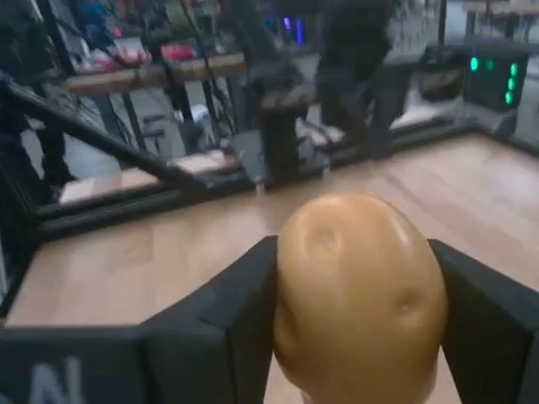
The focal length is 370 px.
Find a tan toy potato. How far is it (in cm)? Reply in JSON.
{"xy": [359, 323], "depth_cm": 7.8}
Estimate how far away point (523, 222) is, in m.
0.436
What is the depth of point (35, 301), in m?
0.378
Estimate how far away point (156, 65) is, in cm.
148.7
